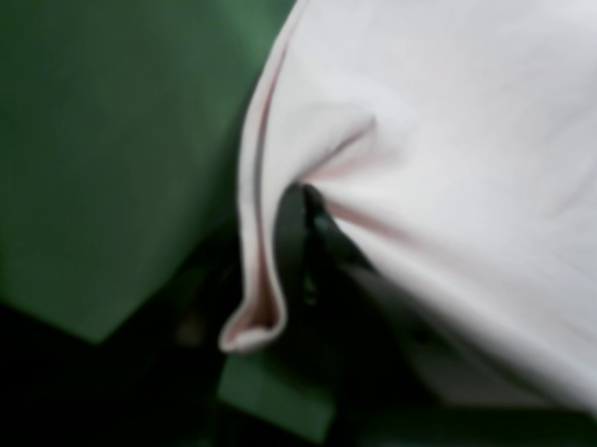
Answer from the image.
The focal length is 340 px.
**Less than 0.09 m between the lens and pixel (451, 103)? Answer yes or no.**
No.

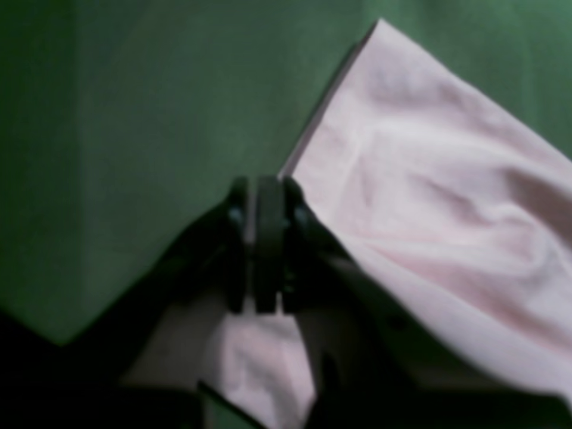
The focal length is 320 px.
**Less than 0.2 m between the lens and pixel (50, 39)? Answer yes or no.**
Yes.

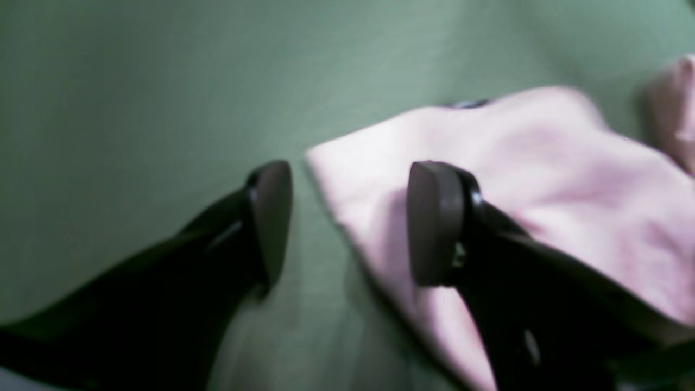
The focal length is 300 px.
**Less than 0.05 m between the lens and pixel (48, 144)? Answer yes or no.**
No.

